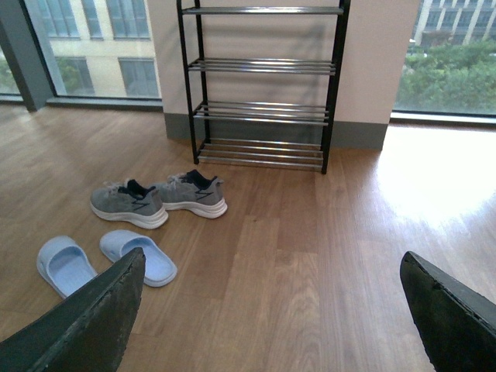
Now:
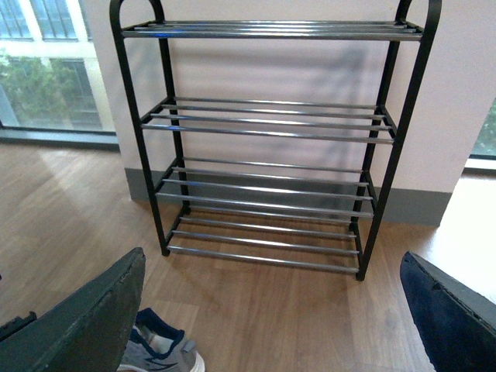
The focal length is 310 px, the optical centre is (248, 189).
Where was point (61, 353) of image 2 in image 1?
on the gripper
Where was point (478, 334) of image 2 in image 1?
on the gripper
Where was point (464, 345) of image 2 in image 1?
on the gripper
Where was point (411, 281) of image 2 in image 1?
on the gripper
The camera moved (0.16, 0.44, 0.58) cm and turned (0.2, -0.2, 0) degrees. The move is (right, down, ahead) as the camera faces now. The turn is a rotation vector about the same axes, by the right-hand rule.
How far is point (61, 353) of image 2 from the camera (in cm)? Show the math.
Same point in image 1: it moves with the camera, so can't triangulate
Estimated depth: about 6.1 cm
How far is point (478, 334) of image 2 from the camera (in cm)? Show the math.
Same point in image 1: it moves with the camera, so can't triangulate
Estimated depth: about 6.9 cm
